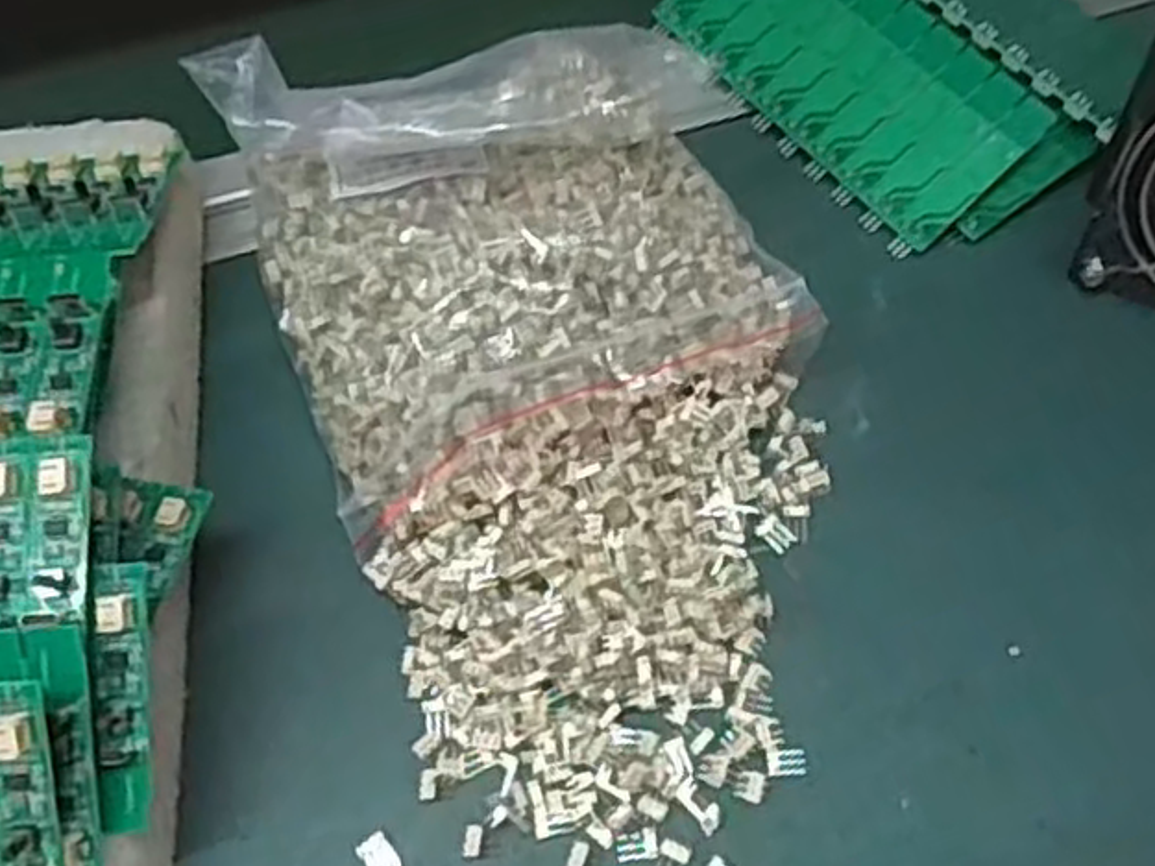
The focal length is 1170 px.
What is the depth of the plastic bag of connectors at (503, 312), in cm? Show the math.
Opposite edges: (195, 53), (370, 556)
Actual size ≈ 16.5 cm
Size in the image = sqrt((370 - 195)^2 + (556 - 53)^2) = 533 px
Distance = focal length * actual size / size in the image = 1170 * 16.5 / 533 = 36.2 cm
